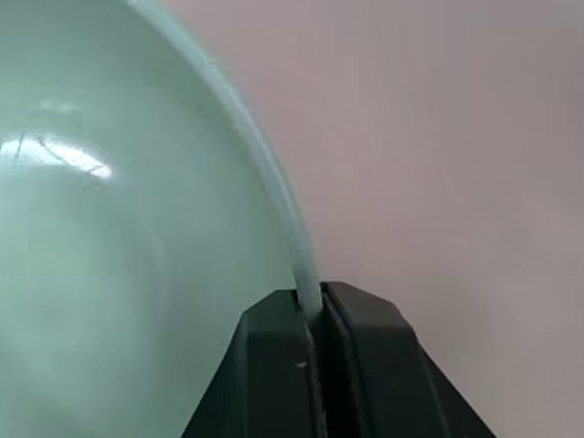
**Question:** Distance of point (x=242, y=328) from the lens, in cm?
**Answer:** 7.7 cm.

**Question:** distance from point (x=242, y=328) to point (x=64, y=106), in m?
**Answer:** 0.066 m.

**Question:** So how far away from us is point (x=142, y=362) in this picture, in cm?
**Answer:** 13.0 cm.

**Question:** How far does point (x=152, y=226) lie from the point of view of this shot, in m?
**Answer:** 0.125 m.

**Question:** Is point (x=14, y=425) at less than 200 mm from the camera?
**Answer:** Yep.

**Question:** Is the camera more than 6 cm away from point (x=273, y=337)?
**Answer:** Yep.

